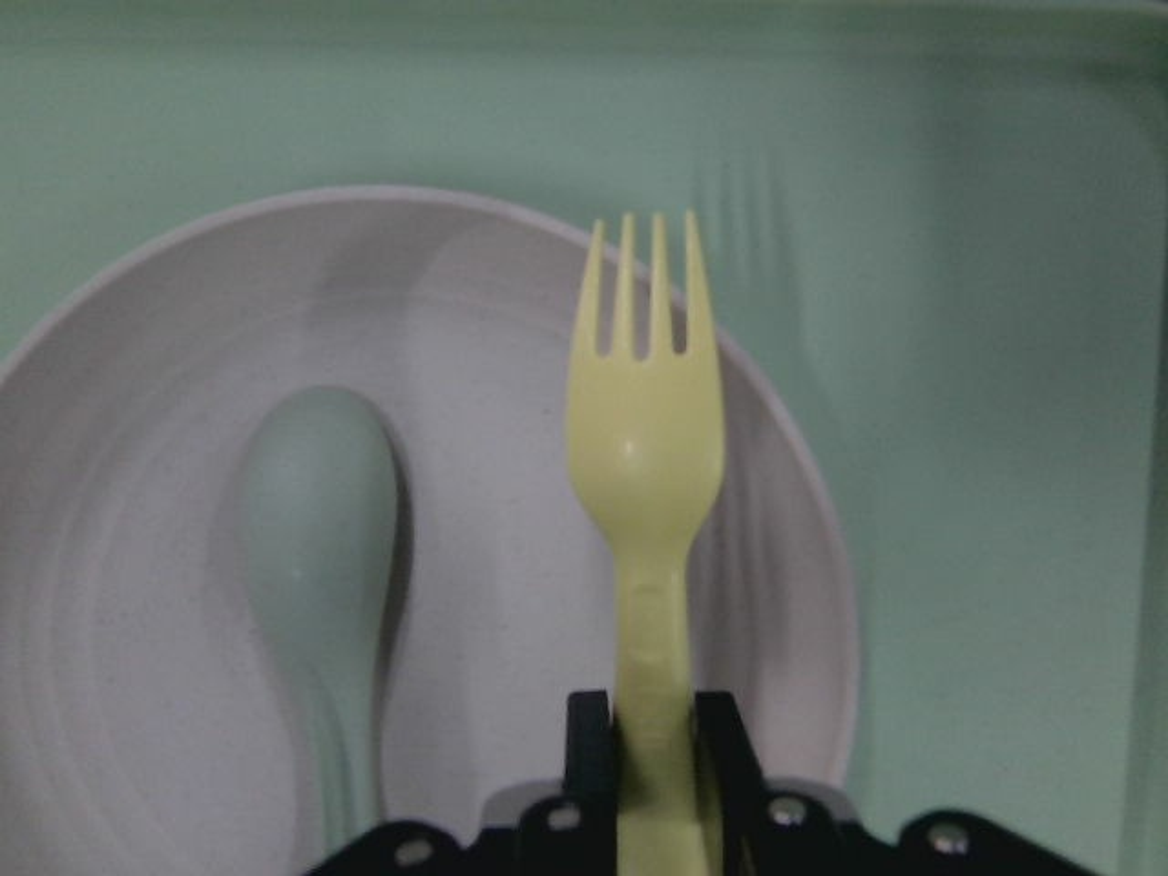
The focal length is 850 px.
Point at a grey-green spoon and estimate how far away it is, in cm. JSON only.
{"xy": [318, 524], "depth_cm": 18.8}
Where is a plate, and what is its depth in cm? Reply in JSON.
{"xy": [152, 761], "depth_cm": 20.1}
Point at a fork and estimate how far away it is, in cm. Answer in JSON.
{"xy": [646, 442], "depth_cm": 15.7}
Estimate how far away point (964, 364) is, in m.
0.201
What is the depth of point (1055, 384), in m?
0.202
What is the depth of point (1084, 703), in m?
0.204
